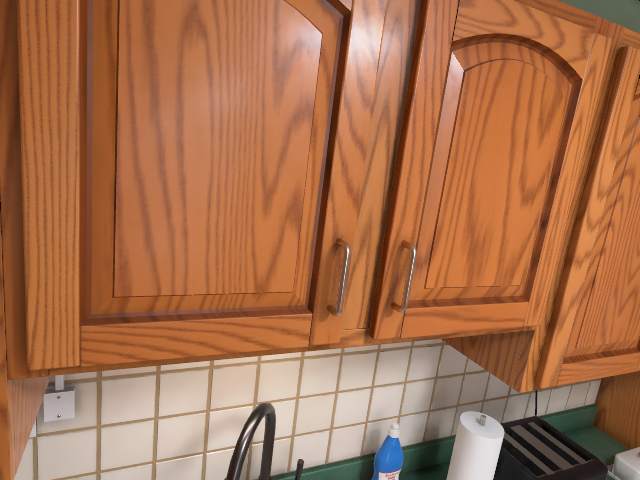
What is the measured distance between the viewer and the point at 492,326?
2.446 ft

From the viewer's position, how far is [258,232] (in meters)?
0.525

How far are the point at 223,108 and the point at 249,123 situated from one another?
1.35 inches

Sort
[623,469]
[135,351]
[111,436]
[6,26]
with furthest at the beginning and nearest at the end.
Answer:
1. [623,469]
2. [111,436]
3. [135,351]
4. [6,26]

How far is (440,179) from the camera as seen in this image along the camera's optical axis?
24.61 inches

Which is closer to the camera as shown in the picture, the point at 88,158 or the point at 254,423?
the point at 88,158

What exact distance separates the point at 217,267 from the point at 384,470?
2.677 ft

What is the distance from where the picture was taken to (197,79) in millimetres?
454

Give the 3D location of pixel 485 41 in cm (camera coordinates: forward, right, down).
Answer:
(60.3, 24.6, -29.5)

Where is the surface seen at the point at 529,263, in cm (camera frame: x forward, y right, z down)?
(75.9, 39.2, 4.4)

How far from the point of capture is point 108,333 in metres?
0.479

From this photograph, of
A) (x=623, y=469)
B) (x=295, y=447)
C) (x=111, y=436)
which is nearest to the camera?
(x=111, y=436)

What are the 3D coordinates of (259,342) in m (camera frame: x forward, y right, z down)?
(0.561, -0.084, 0.142)

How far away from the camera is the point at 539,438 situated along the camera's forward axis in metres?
1.173

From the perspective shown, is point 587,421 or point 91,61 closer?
point 91,61

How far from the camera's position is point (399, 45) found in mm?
562

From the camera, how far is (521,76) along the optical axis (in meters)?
0.636

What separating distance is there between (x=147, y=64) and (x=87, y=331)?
307 mm

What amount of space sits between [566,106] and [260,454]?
3.257 feet

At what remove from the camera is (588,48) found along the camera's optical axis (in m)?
0.676

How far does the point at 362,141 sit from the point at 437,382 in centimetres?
88.6

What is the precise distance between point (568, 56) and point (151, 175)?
0.670 metres

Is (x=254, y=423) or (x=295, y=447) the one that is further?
(x=295, y=447)
